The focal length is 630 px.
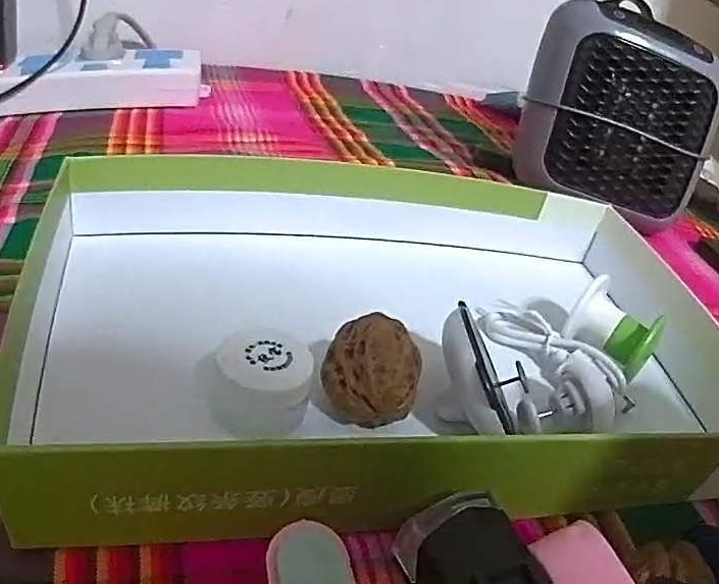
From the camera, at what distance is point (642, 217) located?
0.36m

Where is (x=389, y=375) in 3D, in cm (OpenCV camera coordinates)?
(0.8, 2.1, 16.1)

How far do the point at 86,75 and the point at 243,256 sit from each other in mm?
218

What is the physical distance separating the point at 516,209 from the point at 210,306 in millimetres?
142

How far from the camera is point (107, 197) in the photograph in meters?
0.22

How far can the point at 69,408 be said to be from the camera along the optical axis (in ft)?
0.52

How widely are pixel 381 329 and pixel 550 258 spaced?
0.15 meters

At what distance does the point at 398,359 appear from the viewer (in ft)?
0.54

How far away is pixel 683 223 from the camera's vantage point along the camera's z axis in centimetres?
43.1

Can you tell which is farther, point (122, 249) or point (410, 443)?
point (122, 249)

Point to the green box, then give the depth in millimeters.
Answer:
(343, 481), 129 millimeters

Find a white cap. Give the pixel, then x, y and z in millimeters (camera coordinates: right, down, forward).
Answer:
[263, 381], at (-24, 22, 155)

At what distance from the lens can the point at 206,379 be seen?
17.8cm

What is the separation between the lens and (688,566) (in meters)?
0.14

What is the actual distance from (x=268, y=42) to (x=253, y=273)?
0.34 m

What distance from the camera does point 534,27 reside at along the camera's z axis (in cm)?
54.2

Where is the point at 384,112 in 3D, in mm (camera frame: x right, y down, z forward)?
(20, -135, 457)

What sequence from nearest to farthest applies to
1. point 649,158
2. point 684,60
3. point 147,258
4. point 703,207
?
point 147,258 → point 684,60 → point 649,158 → point 703,207

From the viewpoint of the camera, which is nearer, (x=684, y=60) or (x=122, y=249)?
(x=122, y=249)

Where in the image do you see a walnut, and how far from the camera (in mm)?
(370,384), 161 mm
